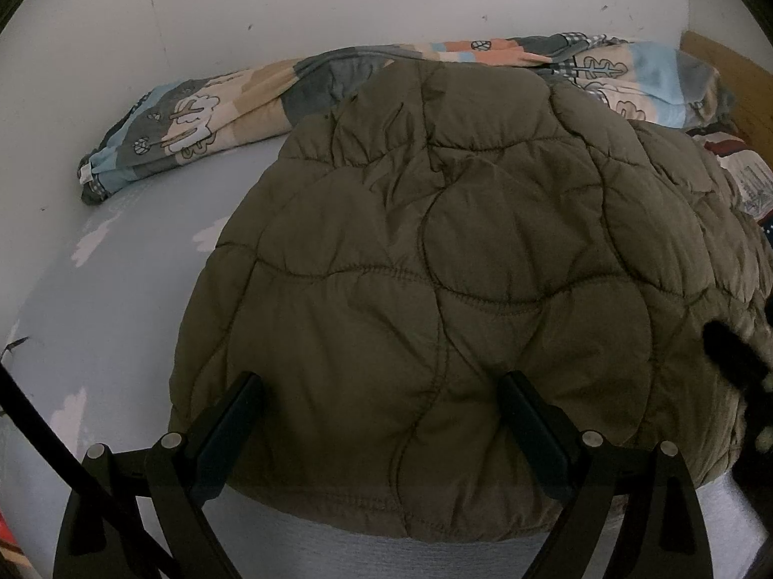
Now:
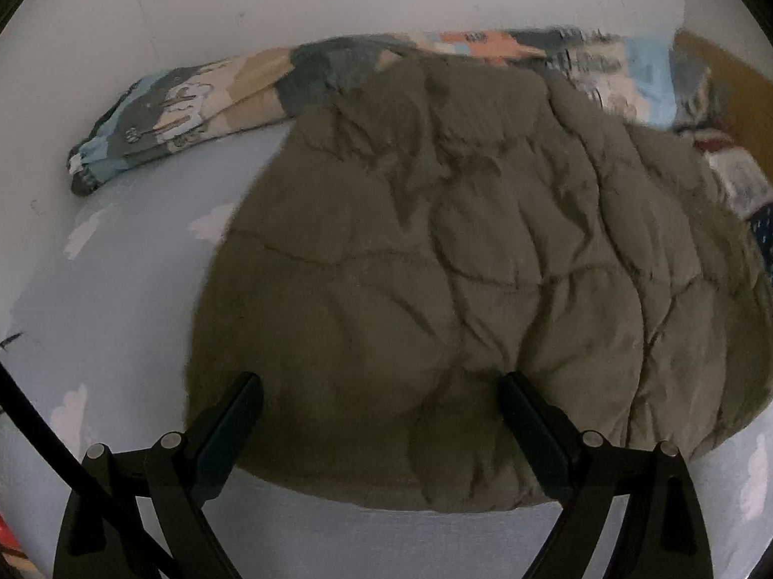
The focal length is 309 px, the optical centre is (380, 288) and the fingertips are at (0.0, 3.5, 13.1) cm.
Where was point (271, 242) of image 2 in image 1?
[257, 253]
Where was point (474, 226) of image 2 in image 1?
[464, 235]
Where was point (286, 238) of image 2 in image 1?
[272, 249]
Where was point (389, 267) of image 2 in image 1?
[375, 280]
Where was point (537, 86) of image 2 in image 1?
[538, 87]
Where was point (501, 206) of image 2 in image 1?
[495, 213]
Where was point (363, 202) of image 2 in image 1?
[352, 211]
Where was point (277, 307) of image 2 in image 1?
[260, 320]
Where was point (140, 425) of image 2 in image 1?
[134, 429]
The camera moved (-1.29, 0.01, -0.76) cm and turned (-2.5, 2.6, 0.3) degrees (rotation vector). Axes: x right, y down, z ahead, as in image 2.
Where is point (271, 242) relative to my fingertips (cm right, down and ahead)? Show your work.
Same point in image 1: (257, 253)
Lens distortion: too large to triangulate
Depth by eye ≈ 16.0 cm
Right of the camera ≈ -6.0 cm
Down from the camera ≈ -2.5 cm
From the fingertips = (right, down, depth) - fingertips = (-6.0, -2.5, 16.0) - (0.0, 3.5, 13.1) = (-6.0, -6.0, 2.9) cm
If I closed now, would that point be between the fingertips? no
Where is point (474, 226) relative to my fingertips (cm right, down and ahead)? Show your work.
Same point in image 1: (464, 235)
Lens distortion: small
Without the rotation = (464, 235) rotated by (2.5, -2.6, -0.3) degrees = (449, 221)
Disparity in x = 449 - 474 = -25 px
Pixels from centre = 449 - 380 = 69 px
Depth = (focal length · move right - pixels from centre · move ahead) / disparity = (309 · (-1.29) - 69 · (-0.76)) / (-25) = (-398.61 - (-52.44)) / (-25) = -346.17 / (-25) = 13.8 cm
Right of the camera ≈ 4.4 cm
Down from the camera ≈ -3.0 cm
From the fingertips = (right, down, depth) - fingertips = (4.4, -3.0, 13.8) - (0.0, 3.5, 13.1) = (4.4, -6.5, 0.7) cm
If I closed now, would that point be between the fingertips? no
